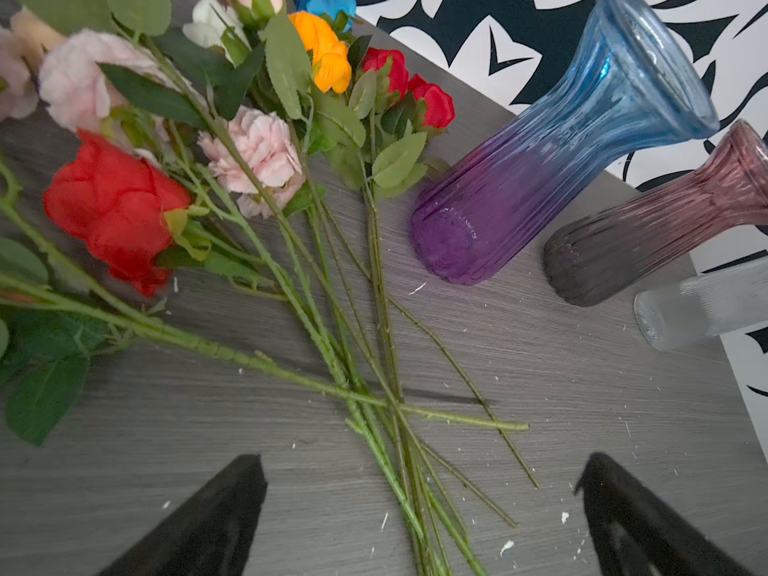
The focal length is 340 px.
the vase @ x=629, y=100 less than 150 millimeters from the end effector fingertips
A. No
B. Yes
A
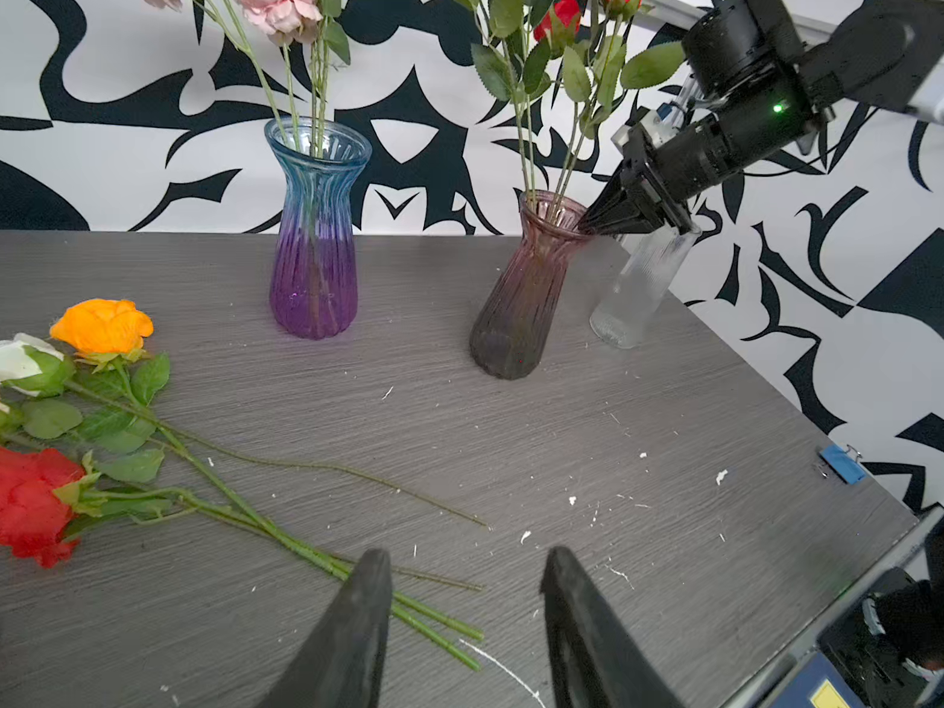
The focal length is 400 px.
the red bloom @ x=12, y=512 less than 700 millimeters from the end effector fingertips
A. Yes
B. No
A
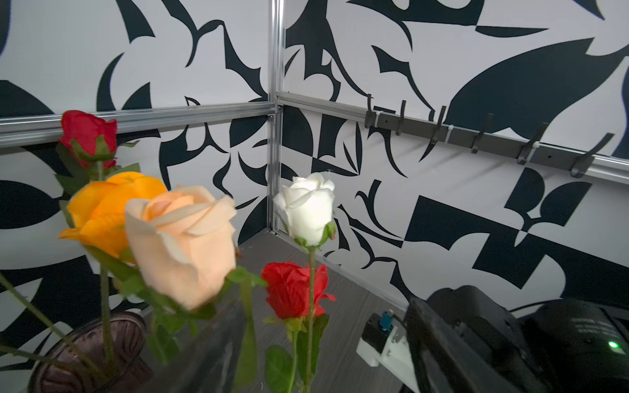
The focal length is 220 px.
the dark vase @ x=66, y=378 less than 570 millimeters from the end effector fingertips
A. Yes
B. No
A
